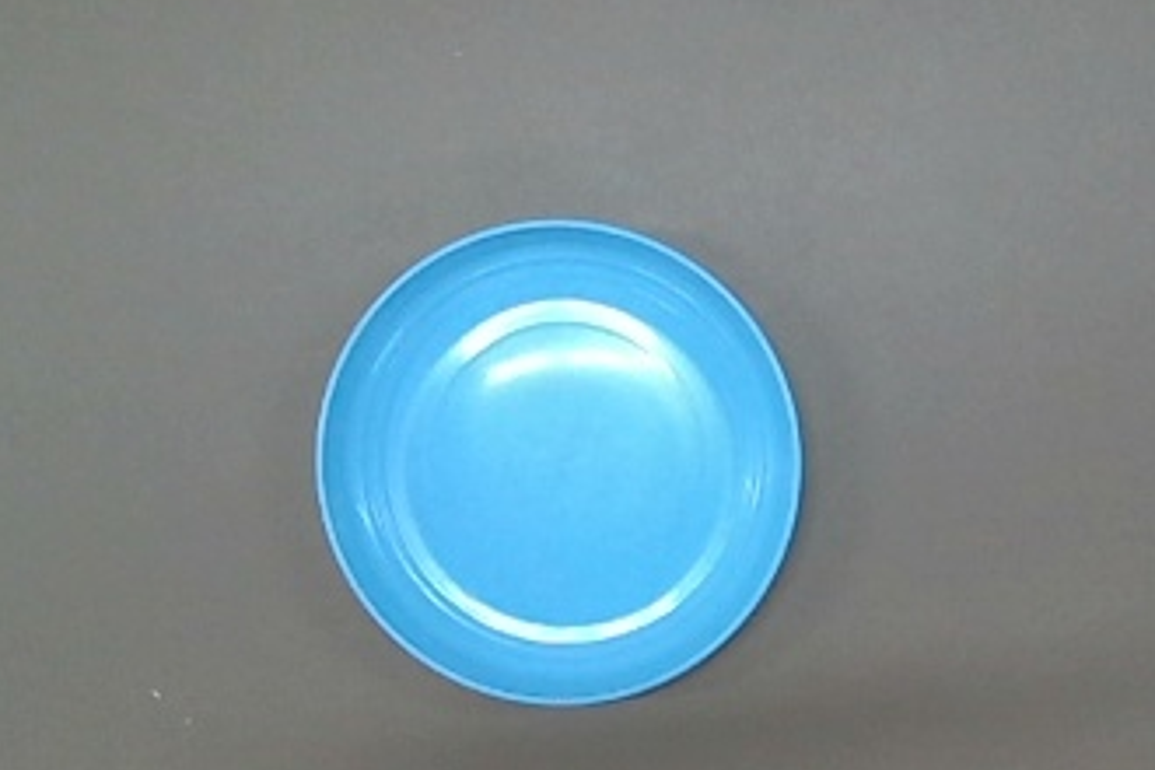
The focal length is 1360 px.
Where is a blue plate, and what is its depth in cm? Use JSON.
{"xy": [558, 456], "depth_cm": 56.9}
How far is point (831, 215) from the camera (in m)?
0.56
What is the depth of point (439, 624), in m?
0.57
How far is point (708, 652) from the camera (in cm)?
55.9
